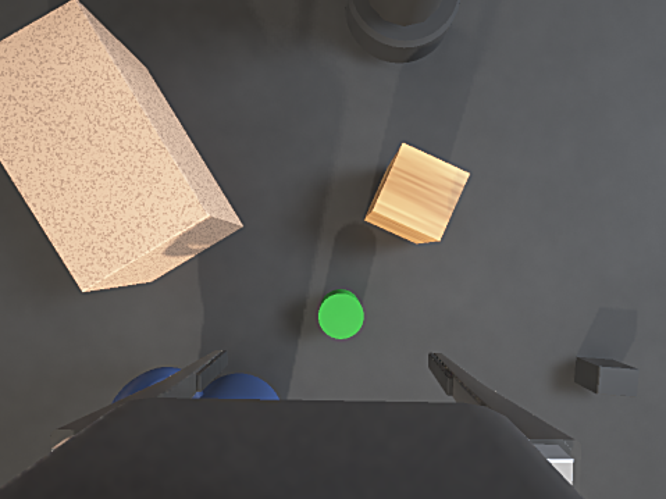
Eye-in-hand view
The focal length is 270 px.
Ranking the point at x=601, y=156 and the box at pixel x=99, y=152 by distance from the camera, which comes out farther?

The point at x=601, y=156.

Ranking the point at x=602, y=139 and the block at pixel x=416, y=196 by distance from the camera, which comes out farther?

The point at x=602, y=139.

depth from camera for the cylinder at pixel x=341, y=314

Around 19.9 cm.

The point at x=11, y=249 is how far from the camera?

Around 22.6 cm.

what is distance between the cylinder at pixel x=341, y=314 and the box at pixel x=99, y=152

Around 18.3 cm.

